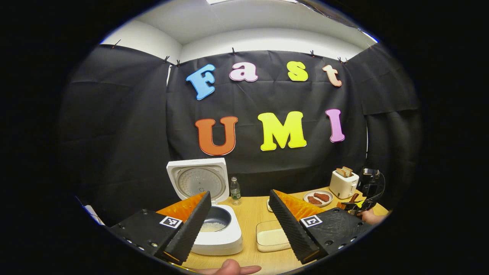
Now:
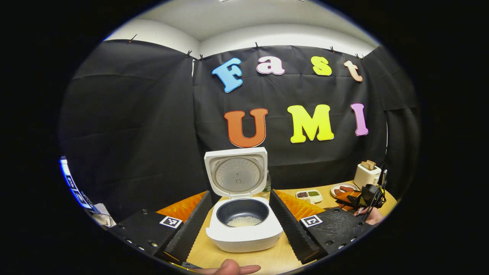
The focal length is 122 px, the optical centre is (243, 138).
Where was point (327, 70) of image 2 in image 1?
[303, 76]
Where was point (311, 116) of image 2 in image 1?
[282, 123]
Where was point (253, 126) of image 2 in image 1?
[223, 135]
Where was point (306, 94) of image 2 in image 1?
[278, 101]
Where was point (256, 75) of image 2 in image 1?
[229, 81]
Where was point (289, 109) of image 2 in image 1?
[259, 117]
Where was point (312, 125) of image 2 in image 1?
[283, 132]
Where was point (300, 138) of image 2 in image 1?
[270, 145]
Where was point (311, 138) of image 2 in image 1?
[282, 146]
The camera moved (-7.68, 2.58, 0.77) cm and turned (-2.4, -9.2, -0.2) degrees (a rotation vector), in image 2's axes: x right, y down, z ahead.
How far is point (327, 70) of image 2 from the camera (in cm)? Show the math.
Match in image 1: (303, 76)
Lens distortion: too large to triangulate
Depth ≈ 65.7 cm
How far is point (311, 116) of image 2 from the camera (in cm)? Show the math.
Match in image 1: (282, 123)
Lens distortion: too large to triangulate
Depth ≈ 75.9 cm
